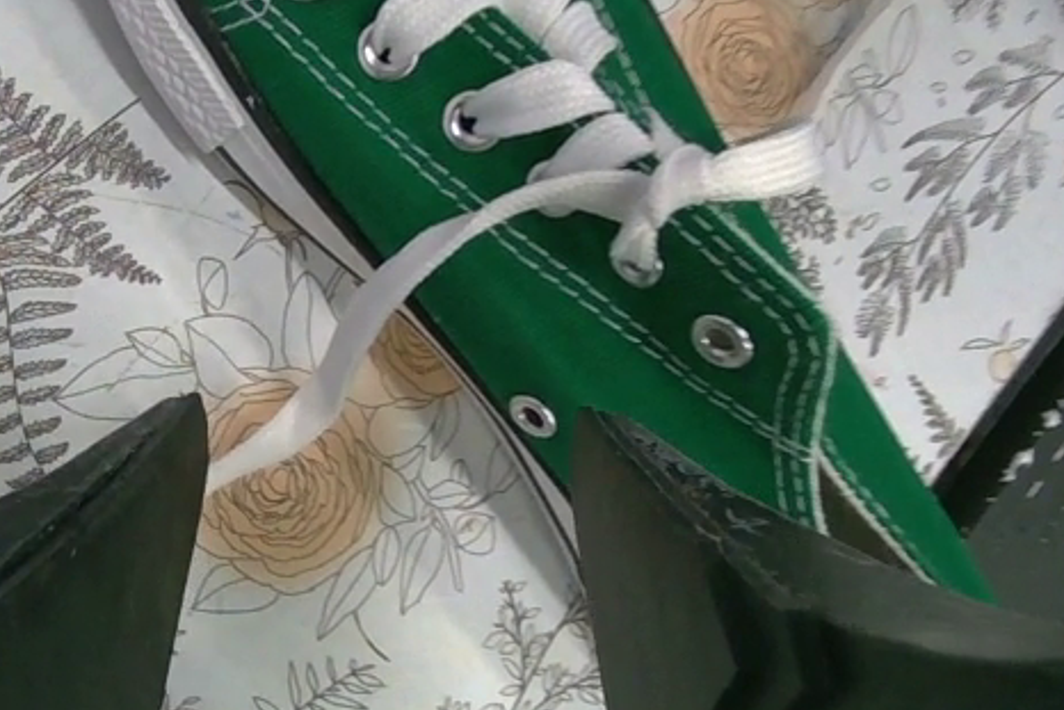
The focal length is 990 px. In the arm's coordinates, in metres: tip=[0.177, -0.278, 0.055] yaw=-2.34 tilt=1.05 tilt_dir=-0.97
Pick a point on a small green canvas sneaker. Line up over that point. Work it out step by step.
Small green canvas sneaker: at (398, 37)
Going straight down, the gripper lands at: (318, 437)
Offset right in the image ≈ 0.000 m
Offset up in the image ≈ 0.061 m
Image right, in the arm's axes = (cos(yaw), sin(yaw)) = (cos(-2.34), sin(-2.34)) = (-0.696, -0.718)
Image up, in the arm's axes = (-sin(yaw), cos(yaw)) = (0.718, -0.696)
Move = offset right × image right + offset up × image up = 0.000 × (-0.696, -0.718) + 0.061 × (0.718, -0.696) = (0.044, -0.042) m
Goal = tip + move = (0.177, -0.278) + (0.044, -0.042) = (0.221, -0.320) m
Distance to move = √(0.044² + (-0.042)²) = 0.061 m
Lined up to begin with (within 0.02 m)? 0.061 ≥ 0.02, so no
